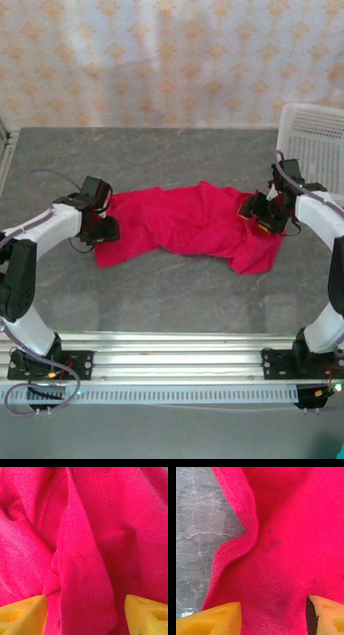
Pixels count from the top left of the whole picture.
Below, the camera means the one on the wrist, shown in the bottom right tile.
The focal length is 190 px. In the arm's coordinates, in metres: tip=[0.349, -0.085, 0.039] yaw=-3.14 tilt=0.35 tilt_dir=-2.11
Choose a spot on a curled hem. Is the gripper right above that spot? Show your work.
Curled hem: at (237, 502)
Going straight down, the gripper lands at: (267, 589)
Error right in the image ~ -0.015 m
Error up in the image ~ 0.052 m
Image right, in the arm's axes = (cos(yaw), sin(yaw)) = (cos(-3.14), sin(-3.14)) = (-1.000, -0.002)
Image up, in the arm's axes = (-sin(yaw), cos(yaw)) = (0.002, -1.000)
Move = error right * image right + error up * image up = -0.015 * (-1.000, -0.002) + 0.052 * (0.002, -1.000) = (0.015, -0.052) m
New position = tip + move = (0.349, -0.085) + (0.015, -0.052) = (0.364, -0.137) m
Distance to move = sqrt(0.015**2 + (-0.052)**2) = 0.054 m
Lined up (within 0.02 m)? 0.054 >= 0.02, so no
